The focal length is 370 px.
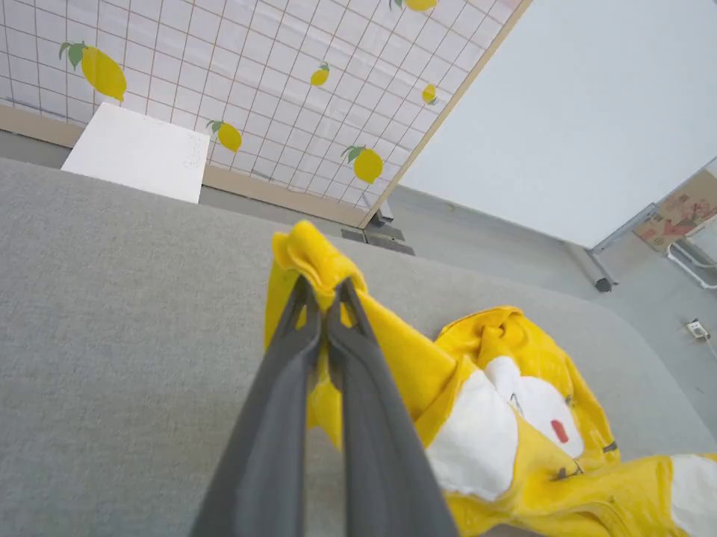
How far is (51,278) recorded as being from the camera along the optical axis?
0.725ft

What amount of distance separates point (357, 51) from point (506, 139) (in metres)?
0.659

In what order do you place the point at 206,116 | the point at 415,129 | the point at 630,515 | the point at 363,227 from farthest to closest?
1. the point at 363,227
2. the point at 415,129
3. the point at 206,116
4. the point at 630,515

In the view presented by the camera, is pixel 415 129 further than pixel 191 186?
Yes

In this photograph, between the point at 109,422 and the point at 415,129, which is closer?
the point at 109,422

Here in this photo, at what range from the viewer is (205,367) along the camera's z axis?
239mm

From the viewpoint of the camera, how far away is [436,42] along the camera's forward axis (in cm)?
71.9

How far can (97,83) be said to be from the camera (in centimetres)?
62.8

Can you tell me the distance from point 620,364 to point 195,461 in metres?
0.599

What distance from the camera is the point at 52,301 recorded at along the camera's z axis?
0.213 m

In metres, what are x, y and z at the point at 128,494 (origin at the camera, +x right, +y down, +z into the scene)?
(-0.120, 0.120, 0.178)

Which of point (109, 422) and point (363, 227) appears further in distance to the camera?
point (363, 227)

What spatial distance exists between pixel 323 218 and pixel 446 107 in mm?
411

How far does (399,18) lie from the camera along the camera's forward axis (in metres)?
0.669

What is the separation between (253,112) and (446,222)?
866 mm

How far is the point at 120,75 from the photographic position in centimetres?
62.6

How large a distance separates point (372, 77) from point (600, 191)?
3.679ft

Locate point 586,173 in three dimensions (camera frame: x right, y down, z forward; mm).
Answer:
(793, -336, 1366)

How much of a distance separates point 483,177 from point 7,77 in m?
1.289

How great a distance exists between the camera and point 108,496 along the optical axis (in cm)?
17.3

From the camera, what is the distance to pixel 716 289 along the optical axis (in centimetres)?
277.6

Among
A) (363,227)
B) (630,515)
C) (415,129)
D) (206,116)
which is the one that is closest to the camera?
(630,515)

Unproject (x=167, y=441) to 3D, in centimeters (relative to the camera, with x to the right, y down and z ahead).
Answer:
(-11.1, 10.2, 20.2)
